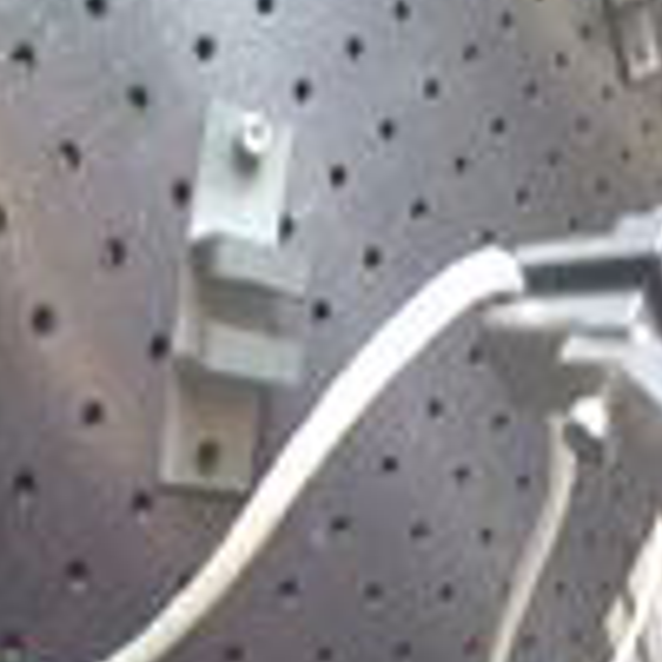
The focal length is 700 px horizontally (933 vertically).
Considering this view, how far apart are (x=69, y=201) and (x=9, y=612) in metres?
0.09

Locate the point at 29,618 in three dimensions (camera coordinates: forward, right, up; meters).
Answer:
(0.176, -0.084, -0.060)

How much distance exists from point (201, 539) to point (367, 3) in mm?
144

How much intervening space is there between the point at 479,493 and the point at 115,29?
180mm

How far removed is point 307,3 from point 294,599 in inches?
5.77

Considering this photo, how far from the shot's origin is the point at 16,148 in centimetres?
17.3

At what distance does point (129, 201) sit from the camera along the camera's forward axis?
0.624 ft

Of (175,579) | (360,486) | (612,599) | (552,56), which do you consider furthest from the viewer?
(612,599)

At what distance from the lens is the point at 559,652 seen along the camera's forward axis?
0.961ft

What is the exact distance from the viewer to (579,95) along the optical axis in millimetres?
291

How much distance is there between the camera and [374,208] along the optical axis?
23.4cm

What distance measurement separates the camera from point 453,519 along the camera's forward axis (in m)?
0.26

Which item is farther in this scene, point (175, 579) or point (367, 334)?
point (367, 334)

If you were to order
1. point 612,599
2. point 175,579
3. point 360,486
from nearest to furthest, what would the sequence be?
point 175,579 → point 360,486 → point 612,599

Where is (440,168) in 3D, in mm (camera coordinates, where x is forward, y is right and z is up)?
(249, 40, 44)

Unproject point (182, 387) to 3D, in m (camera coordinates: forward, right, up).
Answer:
(0.197, -0.043, -0.012)

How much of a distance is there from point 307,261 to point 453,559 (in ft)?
0.38

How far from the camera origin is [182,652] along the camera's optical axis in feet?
0.66

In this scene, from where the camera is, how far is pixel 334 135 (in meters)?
0.23

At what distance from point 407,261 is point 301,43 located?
67mm

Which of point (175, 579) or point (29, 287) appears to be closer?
point (29, 287)

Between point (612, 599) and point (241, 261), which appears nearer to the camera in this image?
point (241, 261)

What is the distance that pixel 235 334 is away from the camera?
0.18m
